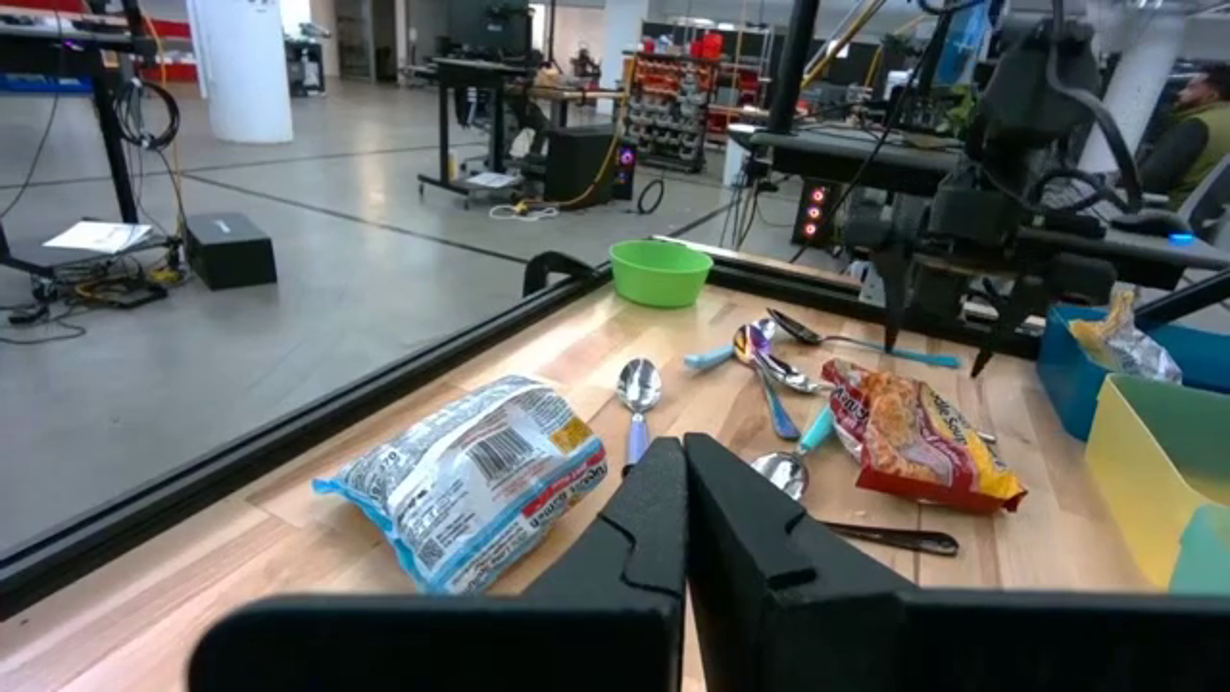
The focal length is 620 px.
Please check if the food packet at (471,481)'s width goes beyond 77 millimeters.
yes
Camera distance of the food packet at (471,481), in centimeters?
30.1 centimeters
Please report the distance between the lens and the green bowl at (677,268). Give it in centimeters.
76.0 centimeters
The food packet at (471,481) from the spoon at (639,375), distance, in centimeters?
22.7 centimeters
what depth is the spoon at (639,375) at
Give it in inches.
19.9 inches
